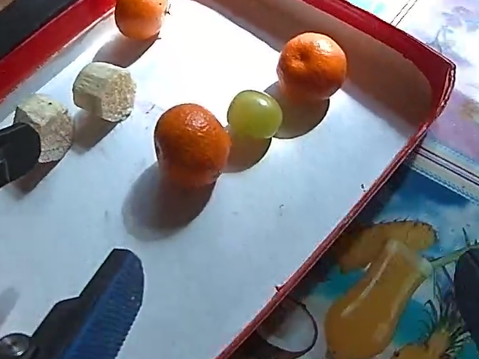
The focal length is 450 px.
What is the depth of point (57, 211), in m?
0.20
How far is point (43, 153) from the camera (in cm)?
20.4
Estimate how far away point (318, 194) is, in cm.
20.6
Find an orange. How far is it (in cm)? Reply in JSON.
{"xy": [190, 138], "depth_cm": 18.5}
